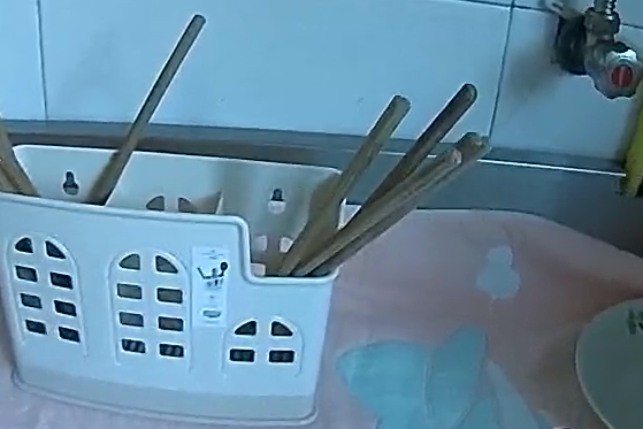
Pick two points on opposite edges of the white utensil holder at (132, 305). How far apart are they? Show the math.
Actual size ~ 15.4 cm
Edge pixels: (144, 412), (164, 154)
Size in pixels = sqrt((164 - 144)**2 + (412 - 154)**2) = 259 px
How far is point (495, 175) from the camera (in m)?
0.49
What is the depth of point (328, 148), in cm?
48.9
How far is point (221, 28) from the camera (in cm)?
47.1
